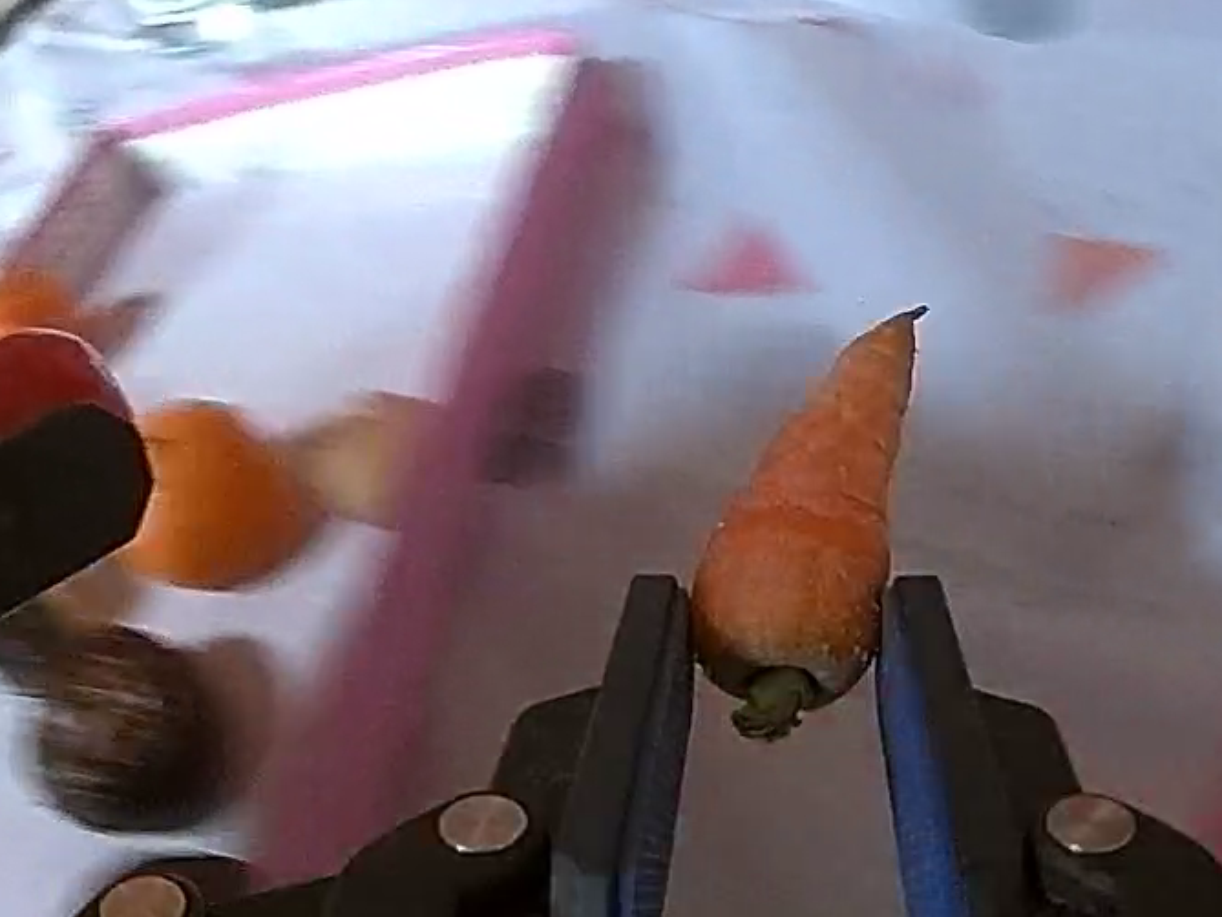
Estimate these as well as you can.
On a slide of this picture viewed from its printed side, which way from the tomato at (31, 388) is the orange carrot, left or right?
Right.
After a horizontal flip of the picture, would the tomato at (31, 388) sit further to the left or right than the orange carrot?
Right.
